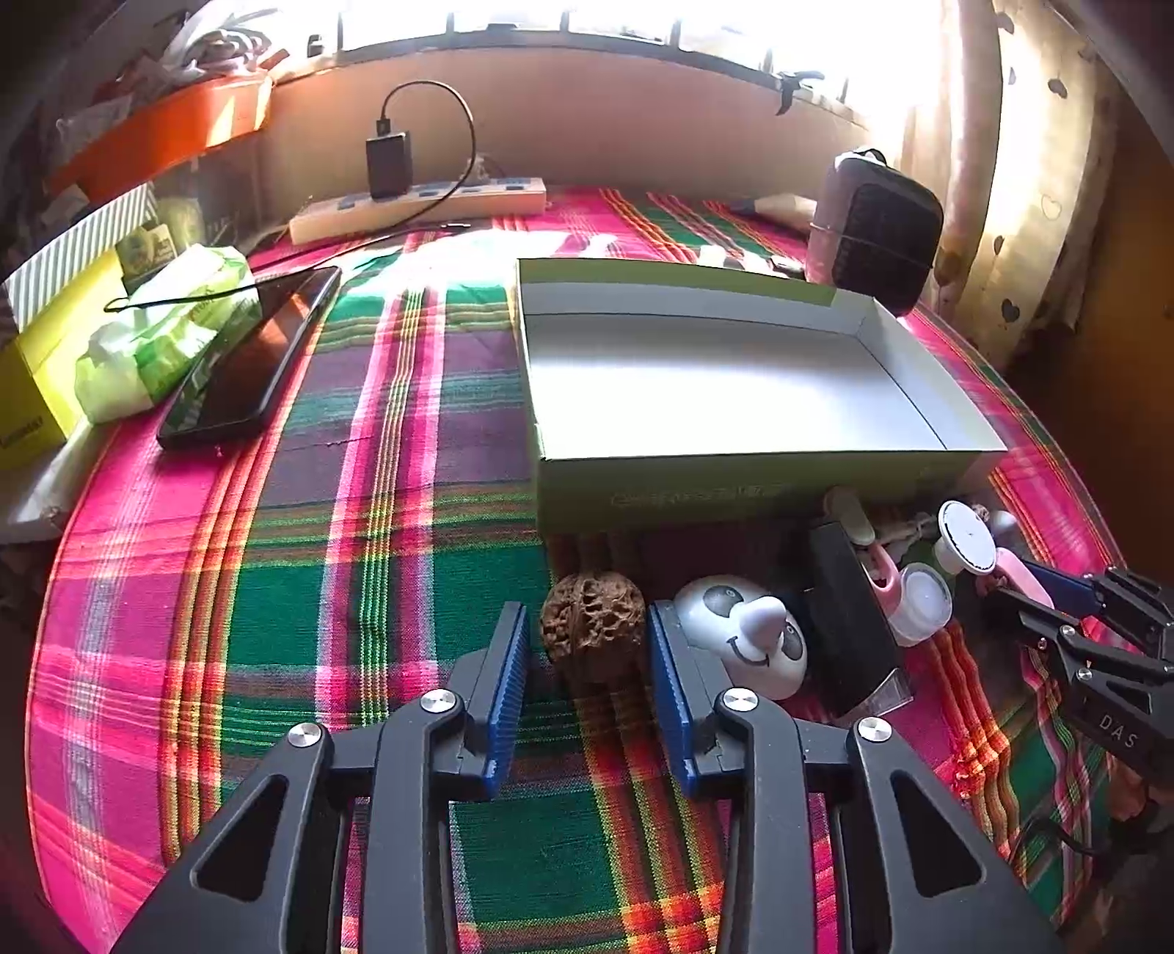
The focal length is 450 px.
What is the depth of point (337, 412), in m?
0.176
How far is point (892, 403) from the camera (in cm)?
22.4
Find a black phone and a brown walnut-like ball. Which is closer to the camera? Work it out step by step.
Black phone: at (230, 392), depth ≈ 17.7 cm
Brown walnut-like ball: at (593, 614), depth ≈ 10.9 cm
Comparison: 10.9 < 17.7
Closer: brown walnut-like ball
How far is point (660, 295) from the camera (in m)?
0.233
